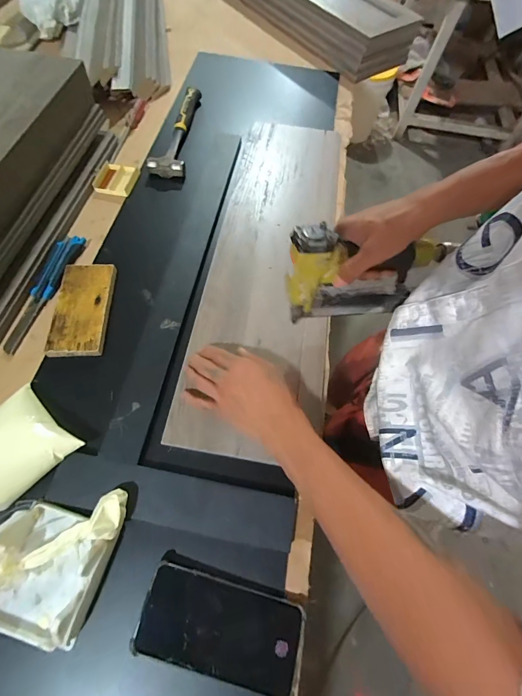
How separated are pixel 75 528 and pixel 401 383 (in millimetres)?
394

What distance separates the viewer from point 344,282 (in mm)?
378

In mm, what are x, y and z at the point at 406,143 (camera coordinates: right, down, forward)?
(874, -1235, 1914)

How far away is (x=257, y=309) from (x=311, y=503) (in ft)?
0.891

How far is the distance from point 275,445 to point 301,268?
0.194 metres

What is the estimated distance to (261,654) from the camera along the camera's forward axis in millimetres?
353

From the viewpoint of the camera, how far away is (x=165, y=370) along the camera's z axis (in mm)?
457

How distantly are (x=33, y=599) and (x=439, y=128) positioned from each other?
8.580ft

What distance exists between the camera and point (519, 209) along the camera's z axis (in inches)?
10.88

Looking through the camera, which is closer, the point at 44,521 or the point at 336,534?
the point at 336,534

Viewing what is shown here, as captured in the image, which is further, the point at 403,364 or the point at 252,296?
the point at 252,296

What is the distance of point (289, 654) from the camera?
35.6cm

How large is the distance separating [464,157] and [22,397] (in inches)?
94.58

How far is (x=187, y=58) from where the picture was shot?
817 millimetres

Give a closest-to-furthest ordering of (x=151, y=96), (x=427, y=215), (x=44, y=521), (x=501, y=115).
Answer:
(x=427, y=215), (x=44, y=521), (x=151, y=96), (x=501, y=115)

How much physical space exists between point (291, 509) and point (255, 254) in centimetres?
37.1

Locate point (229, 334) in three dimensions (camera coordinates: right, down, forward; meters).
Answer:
(-0.046, -0.022, 0.477)

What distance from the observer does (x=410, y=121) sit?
1916mm

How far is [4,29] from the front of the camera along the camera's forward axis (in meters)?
0.769

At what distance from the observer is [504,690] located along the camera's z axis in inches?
8.15

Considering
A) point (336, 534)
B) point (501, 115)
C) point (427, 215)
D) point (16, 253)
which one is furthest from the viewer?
point (501, 115)

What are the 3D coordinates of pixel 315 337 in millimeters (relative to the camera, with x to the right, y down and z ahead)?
(78, -17, 483)

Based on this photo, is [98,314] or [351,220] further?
[98,314]
